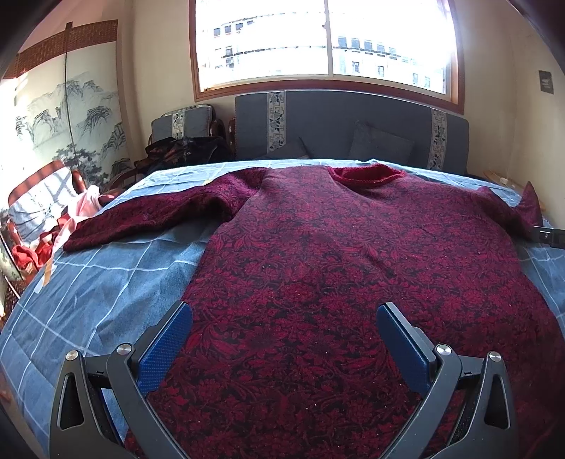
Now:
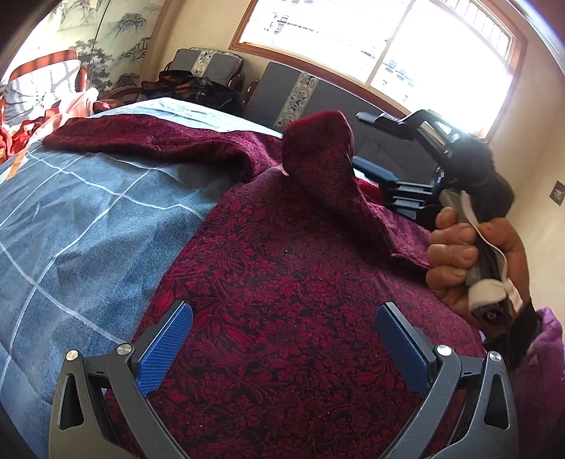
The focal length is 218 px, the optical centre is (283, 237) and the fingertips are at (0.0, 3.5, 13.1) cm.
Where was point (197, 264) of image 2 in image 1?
[191, 301]
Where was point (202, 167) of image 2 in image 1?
[193, 222]
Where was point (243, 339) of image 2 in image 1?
[228, 348]
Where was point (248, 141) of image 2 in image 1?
[224, 184]
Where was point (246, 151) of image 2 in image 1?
[218, 195]
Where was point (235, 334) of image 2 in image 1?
[221, 345]
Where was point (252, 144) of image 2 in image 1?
[227, 185]
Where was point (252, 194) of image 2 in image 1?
[232, 229]
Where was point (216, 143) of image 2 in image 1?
[194, 199]
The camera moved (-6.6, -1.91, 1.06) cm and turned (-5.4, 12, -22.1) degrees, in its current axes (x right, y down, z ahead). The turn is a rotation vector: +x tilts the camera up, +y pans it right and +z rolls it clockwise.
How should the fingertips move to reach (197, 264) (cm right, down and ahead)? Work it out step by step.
Same point in image 1: (191, 301)
Lens distortion: too large to triangulate
Depth by eye ≈ 14.2 cm
Right of the camera ≈ -6.0 cm
Down from the camera ≈ 1.9 cm
Offset = (right, down, depth) - fingertips = (-6.0, 1.9, 14.2) - (0.0, 3.5, 13.1) = (-6.0, -1.6, 1.1) cm
If I closed now, would that point be between the fingertips? no
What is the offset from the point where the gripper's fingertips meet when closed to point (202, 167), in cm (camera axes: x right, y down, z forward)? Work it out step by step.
Same point in image 1: (193, 222)
Lens distortion: small
With the camera's turn undone = (193, 222) rotated by (5.4, -12, 22.1) degrees = (151, 152)
Shift in x = 151 - 202 = -51 px
Pixels from centre = 151 - 283 = -132 px
Depth = (focal length · move right - pixels from centre · move ahead) / shift = (218 · (-6.6) - (-132) · 1.06) / (-51) = (-1438.8 - (-139.92)) / (-51) = -1298.88 / (-51) = 25.5 cm
Right of the camera ≈ -10.3 cm
Down from the camera ≈ -9.0 cm
Offset = (right, down, depth) - fingertips = (-10.3, -9.0, 25.5) - (0.0, 3.5, 13.1) = (-10.3, -12.5, 12.4) cm
If I closed now, would that point be between the fingertips? no
